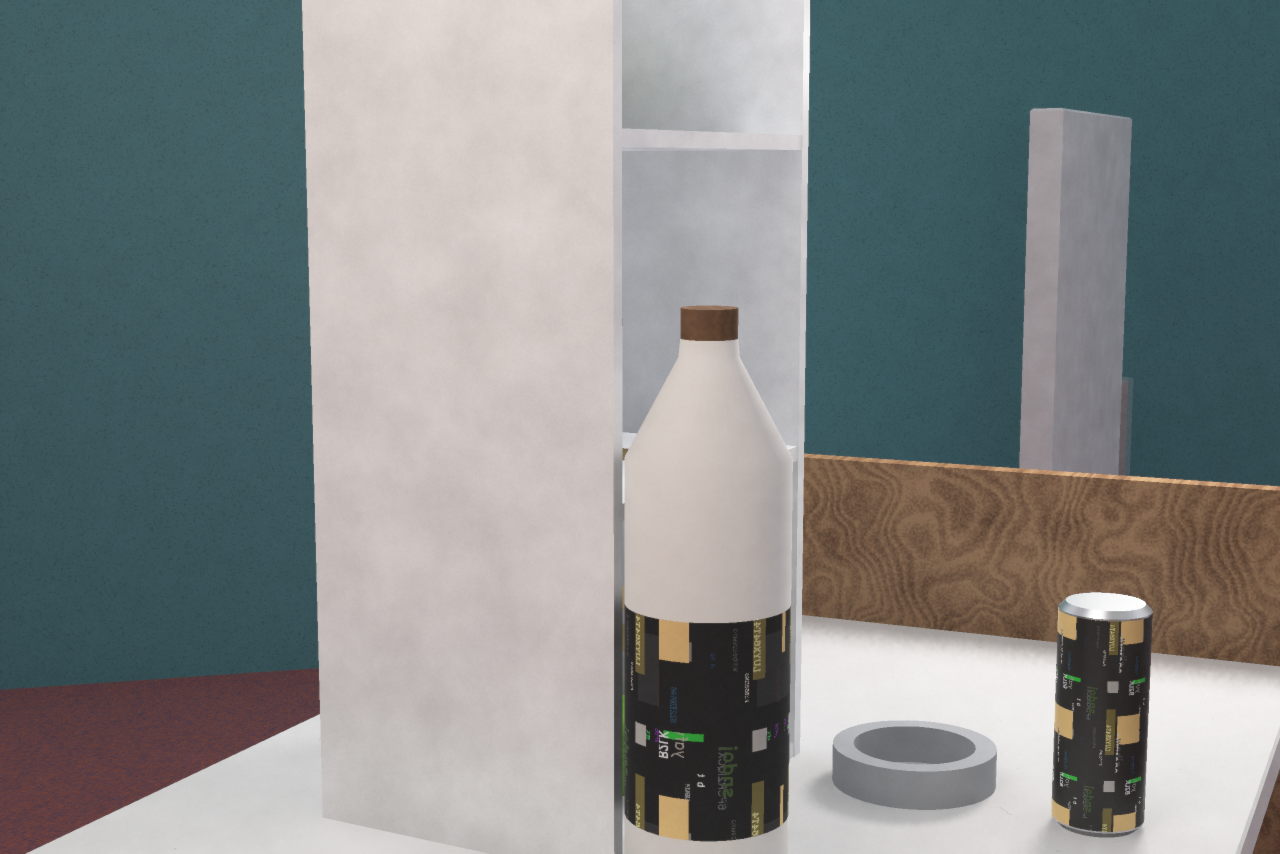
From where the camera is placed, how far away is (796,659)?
46.54 inches

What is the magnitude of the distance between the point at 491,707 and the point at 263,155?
112.35 inches

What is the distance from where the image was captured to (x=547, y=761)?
0.995m

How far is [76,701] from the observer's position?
3621mm

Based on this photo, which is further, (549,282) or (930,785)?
(930,785)

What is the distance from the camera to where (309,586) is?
3.833 m

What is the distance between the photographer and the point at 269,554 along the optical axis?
380.2 centimetres

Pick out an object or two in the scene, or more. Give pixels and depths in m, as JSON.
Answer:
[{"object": "bottle", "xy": [707, 608], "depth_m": 0.915}]

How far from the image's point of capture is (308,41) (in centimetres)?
101.2

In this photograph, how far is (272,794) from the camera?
1.118 m

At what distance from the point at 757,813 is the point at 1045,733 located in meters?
0.371

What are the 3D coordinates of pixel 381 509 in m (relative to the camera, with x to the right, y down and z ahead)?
(-0.147, 0.047, 1.029)

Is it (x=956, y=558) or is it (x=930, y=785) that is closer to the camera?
(x=930, y=785)

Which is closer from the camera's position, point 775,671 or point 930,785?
point 775,671

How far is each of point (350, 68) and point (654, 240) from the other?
266 millimetres

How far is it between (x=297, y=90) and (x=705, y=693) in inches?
117.13

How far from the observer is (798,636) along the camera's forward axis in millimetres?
1182

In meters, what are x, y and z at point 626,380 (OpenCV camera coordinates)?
(-0.009, -0.031, 1.216)
